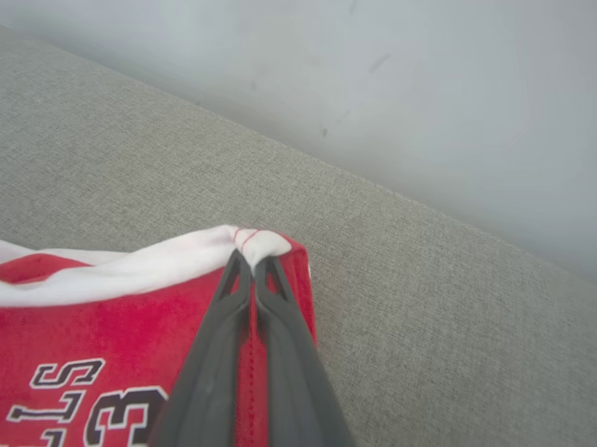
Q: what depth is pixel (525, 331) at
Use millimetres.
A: Roughly 152 millimetres.
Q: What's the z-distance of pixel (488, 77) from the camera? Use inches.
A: The depth is 10 inches.
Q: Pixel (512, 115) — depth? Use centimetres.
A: 25 centimetres from the camera.
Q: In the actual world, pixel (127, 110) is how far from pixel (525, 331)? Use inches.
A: Somewhere around 11 inches.
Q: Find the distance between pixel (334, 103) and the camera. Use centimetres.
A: The depth is 31 centimetres.
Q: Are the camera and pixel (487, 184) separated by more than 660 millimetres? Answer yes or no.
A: No
